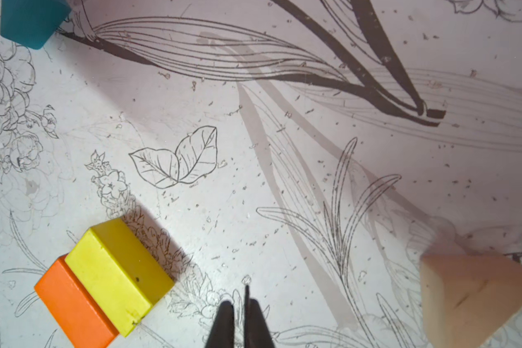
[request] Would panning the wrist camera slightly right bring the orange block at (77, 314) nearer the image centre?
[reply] No
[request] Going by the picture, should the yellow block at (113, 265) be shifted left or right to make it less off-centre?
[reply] Right
